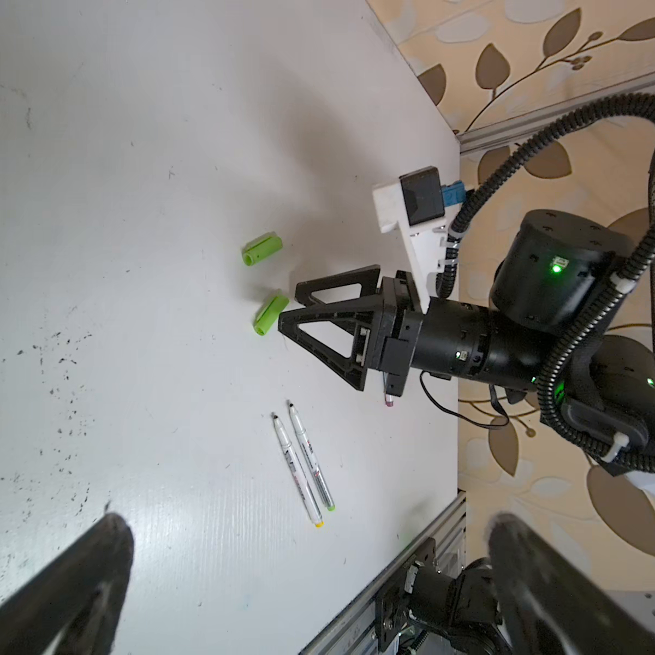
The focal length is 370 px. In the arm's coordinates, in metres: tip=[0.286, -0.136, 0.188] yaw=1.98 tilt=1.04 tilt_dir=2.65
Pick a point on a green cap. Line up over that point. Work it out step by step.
Green cap: pixel (271, 317)
Going straight down, the gripper lands at: (58, 447)
Offset right in the picture ~ 0.151 m
Offset up in the picture ~ 0.079 m
Picture right, in the arm's axes = (cos(yaw), sin(yaw)) = (cos(1.98), sin(1.98)) = (-0.398, 0.917)
Picture up, in the arm's axes = (-sin(yaw), cos(yaw)) = (-0.917, -0.398)
Move = offset right * picture right + offset up * picture up = 0.151 * (-0.398, 0.917) + 0.079 * (-0.917, -0.398) = (-0.133, 0.107) m
Goal = tip + move = (0.286, -0.136) + (-0.133, 0.107) = (0.153, -0.029) m
Length of the move = sqrt((-0.133)**2 + 0.107**2) = 0.171 m
Lined up already (within 0.02 m)? 0.171 >= 0.02, so no
